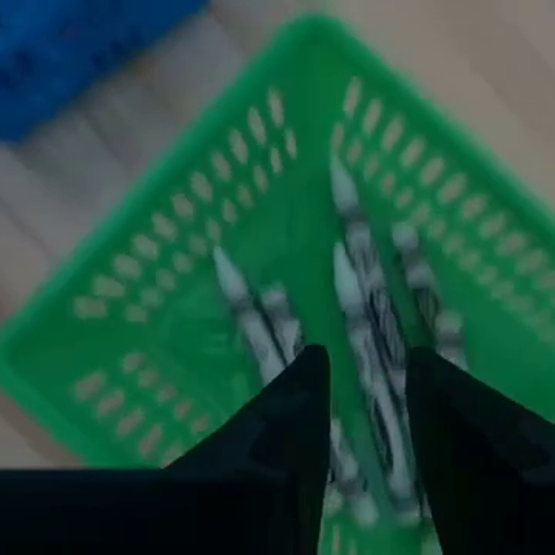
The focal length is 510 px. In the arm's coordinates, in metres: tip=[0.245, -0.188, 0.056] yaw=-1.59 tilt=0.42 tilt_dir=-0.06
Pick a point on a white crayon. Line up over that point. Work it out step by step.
White crayon: at (387, 429)
Going straight down, the gripper lands at: (354, 348)
Gap right in the image: about 0.011 m
Gap up in the image: about -0.026 m
Image right, in the arm's axes = (cos(yaw), sin(yaw)) = (cos(-1.59), sin(-1.59)) = (-0.019, -1.000)
Image up, in the arm's axes = (-sin(yaw), cos(yaw)) = (1.000, -0.019)
Move = gap right * image right + gap up * image up = 0.011 * (-0.019, -1.000) + (-0.026) * (1.000, -0.019) = (-0.026, -0.011) m
Target = tip + move = (0.245, -0.188) + (-0.026, -0.011) = (0.219, -0.199) m
Distance to move = sqrt((-0.026)^2 + (-0.011)^2) = 0.028 m
Lined up already (within 0.02 m)? 0.028 >= 0.02, so no
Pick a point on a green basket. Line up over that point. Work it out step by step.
Green basket: at (116, 347)
Going straight down, the gripper lands at: (354, 348)
Gap right in the image: about -0.070 m
Gap up in the image: about 0.001 m
Image right, in the arm's axes = (cos(yaw), sin(yaw)) = (cos(-1.59), sin(-1.59)) = (-0.019, -1.000)
Image up, in the arm's axes = (-sin(yaw), cos(yaw)) = (1.000, -0.019)
Move = gap right * image right + gap up * image up = -0.070 * (-0.019, -1.000) + 0.001 * (1.000, -0.019) = (0.002, 0.070) m
Target = tip + move = (0.245, -0.188) + (0.002, 0.070) = (0.247, -0.118) m
Distance to move = sqrt(0.002^2 + 0.070^2) = 0.070 m
Lined up already (within 0.02 m)? 0.070 >= 0.02, so no
